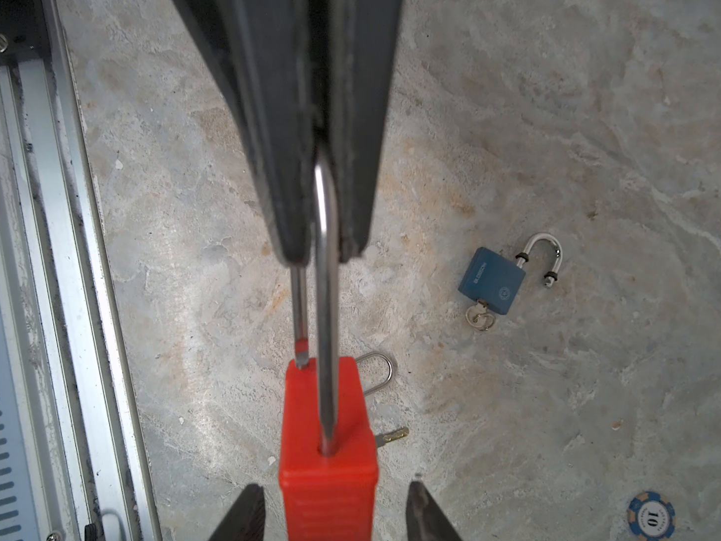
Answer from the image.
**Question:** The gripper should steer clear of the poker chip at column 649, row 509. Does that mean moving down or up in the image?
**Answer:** Up

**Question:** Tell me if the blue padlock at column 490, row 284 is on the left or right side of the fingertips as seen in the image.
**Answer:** Right

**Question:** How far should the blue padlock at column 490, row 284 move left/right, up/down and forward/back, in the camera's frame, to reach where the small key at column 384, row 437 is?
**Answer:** Left 3.5 inches, down 4.8 inches, forward 0.2 inches

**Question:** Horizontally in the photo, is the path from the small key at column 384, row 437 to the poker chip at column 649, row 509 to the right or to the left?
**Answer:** Right

